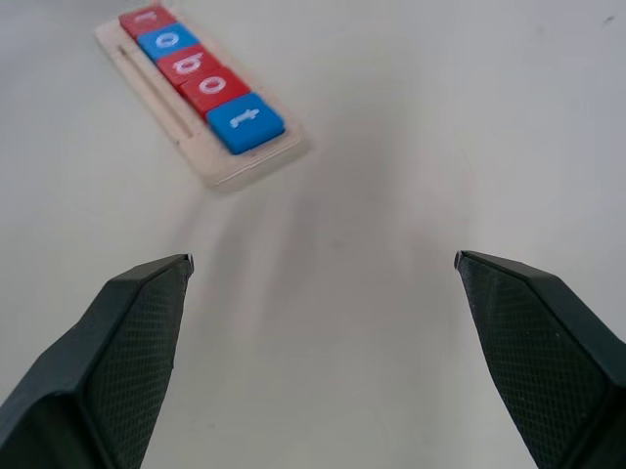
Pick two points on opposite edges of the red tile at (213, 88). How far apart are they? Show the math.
Physical size ≈ 3.0 cm
Edge pixels: (190, 103), (235, 76)
Apparent size = √((235 - 190)² + (103 - 76)²) = 52 px
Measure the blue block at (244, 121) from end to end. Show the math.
Physical size ≈ 3.0 cm
Edge pixels: (218, 135), (271, 109)
Apparent size = √((271 - 218)² + (135 - 109)²) = 59 px
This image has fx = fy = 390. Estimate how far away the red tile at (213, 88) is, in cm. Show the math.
Distance from the camera = focal length · physical size / apparent size = 390 · 3.0 / 52 = 22.5 cm
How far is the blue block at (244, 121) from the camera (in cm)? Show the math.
Distance from the camera = focal length · physical size / apparent size = 390 · 3.0 / 59 = 19.8 cm
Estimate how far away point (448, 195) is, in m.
0.177
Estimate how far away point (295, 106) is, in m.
0.210
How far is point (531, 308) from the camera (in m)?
0.070
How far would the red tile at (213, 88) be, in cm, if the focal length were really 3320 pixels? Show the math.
Distance from the camera = focal length · physical size / apparent size = 3320 · 3.0 / 52 = 191.5 cm
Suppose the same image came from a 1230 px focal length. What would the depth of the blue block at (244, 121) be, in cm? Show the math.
Distance from the camera = focal length · physical size / apparent size = 1230 · 3.0 / 59 = 62.5 cm
